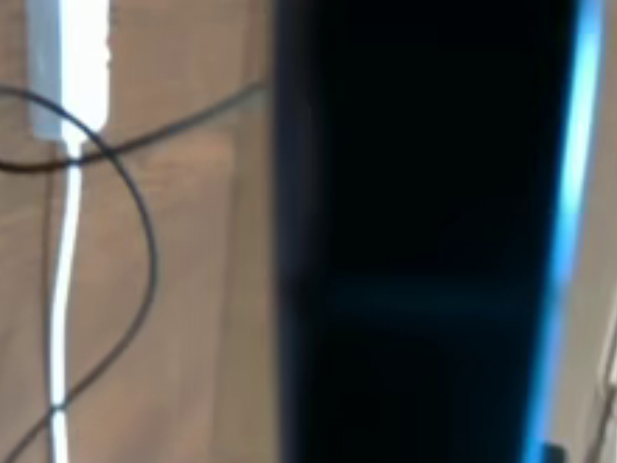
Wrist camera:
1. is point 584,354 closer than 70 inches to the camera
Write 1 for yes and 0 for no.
1
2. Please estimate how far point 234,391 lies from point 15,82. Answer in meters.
0.610 meters
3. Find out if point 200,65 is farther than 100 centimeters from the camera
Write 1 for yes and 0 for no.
0
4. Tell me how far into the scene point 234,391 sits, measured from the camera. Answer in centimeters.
106.6 centimeters
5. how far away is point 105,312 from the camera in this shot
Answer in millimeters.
703 millimeters
